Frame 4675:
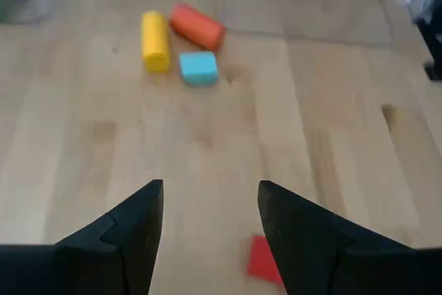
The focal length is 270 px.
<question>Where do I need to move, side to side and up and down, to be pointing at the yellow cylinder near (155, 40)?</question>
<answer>The end effector points straight at the yellow cylinder near (155, 40) after shifting 4.4cm to the left and 6.8cm up.</answer>
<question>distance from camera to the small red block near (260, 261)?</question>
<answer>From the viewpoint of this photo, the small red block near (260, 261) is 19.7cm away.</answer>
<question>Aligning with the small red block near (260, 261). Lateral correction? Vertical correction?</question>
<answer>For the TCP to aim directly at the small red block near (260, 261), the required in-plane correction is 4.5cm to the right and 9.1cm down.</answer>
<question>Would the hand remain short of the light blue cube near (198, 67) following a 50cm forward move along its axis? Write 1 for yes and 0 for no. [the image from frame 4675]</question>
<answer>0</answer>
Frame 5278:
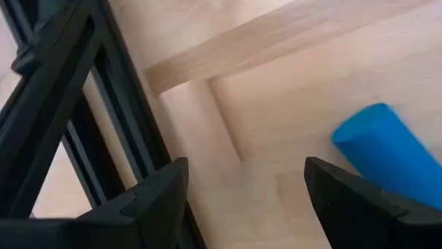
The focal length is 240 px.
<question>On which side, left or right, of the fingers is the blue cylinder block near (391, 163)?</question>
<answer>Relative to the gripper, the blue cylinder block near (391, 163) is on the right.</answer>
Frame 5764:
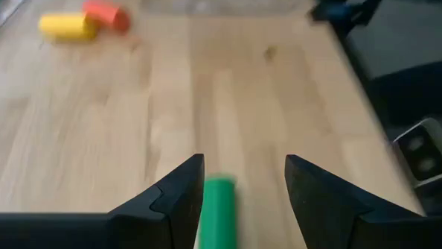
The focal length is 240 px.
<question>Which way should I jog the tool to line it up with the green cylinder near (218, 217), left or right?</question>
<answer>From the hand's current position, the green cylinder near (218, 217) is to the left.</answer>
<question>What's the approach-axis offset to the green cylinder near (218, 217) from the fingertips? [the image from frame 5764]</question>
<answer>Ignoring sideways offset, the green cylinder near (218, 217) is ahead of the fingertips along the gripper's axis by 4.9cm.</answer>
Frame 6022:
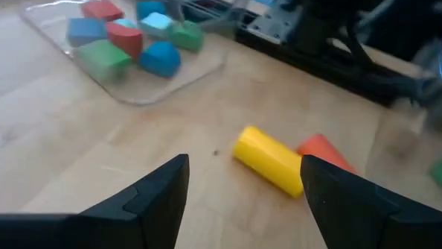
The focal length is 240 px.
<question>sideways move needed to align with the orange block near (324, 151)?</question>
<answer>Lining my fingers up with the orange block near (324, 151) takes a sideways move of 7.1cm to the right.</answer>
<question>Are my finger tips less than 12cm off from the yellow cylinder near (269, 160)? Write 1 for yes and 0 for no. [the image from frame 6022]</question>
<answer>1</answer>
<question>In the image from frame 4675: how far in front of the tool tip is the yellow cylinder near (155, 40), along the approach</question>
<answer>In the gripper's forward direction, the gap from the tips to the yellow cylinder near (155, 40) measures 19.9cm.</answer>
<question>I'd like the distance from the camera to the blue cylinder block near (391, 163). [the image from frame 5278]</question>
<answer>The image puts the blue cylinder block near (391, 163) at a depth of 11.5cm.</answer>
